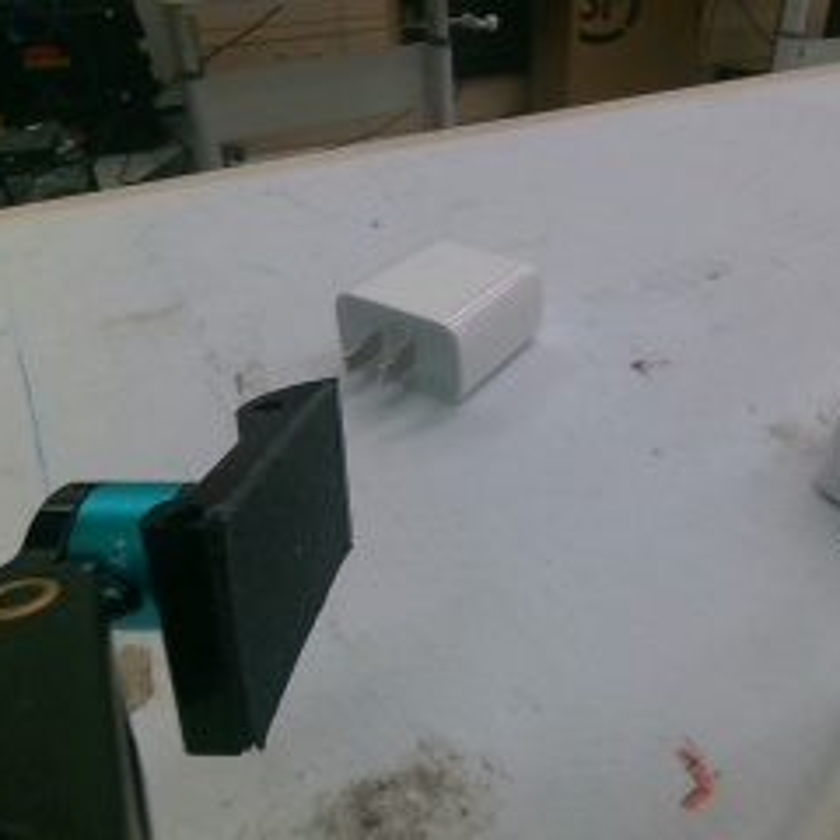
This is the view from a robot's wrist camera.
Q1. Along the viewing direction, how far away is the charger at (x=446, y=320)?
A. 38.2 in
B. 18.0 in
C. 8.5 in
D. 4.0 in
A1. C

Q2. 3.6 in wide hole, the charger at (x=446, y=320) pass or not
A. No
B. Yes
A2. B

